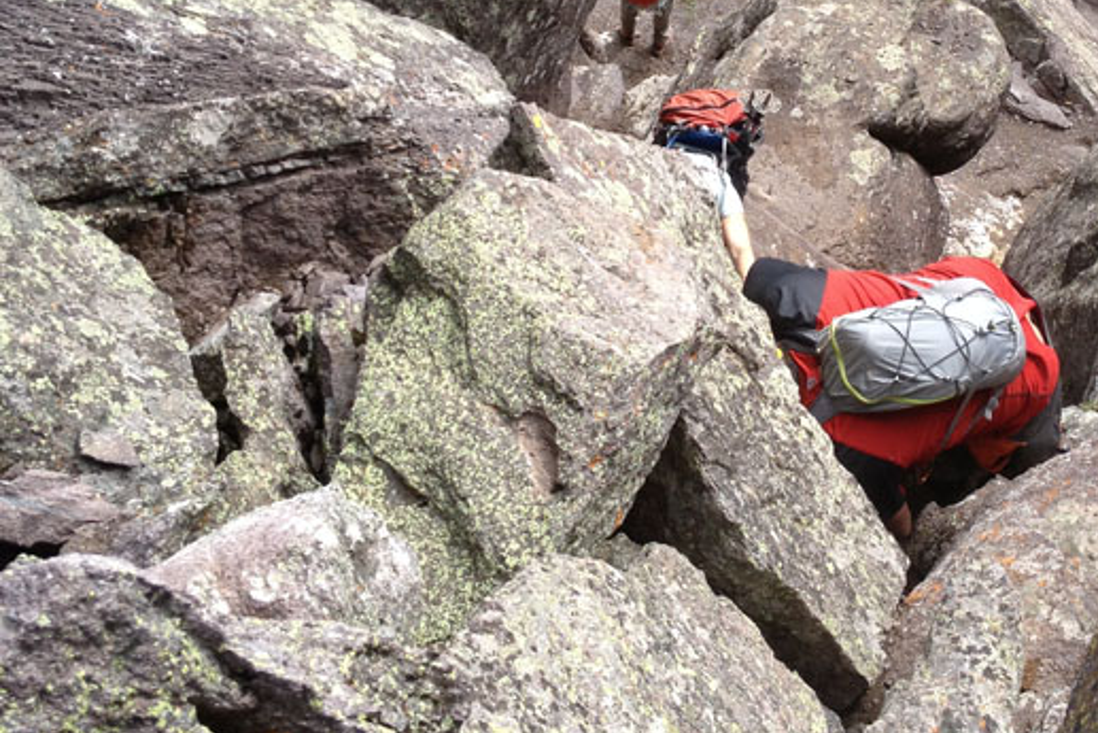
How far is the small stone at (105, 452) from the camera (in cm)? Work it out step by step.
Edge pixels: (78, 443), (138, 454)
Real span: about 25.6 cm
Span in the image = sqrt((138 - 78)^2 + (454 - 443)^2) = 61 px
Focal length: about 1400 px
Distance = focal length * real span / span in the image = 1400 * 25.6 / 61 = 587.5 cm
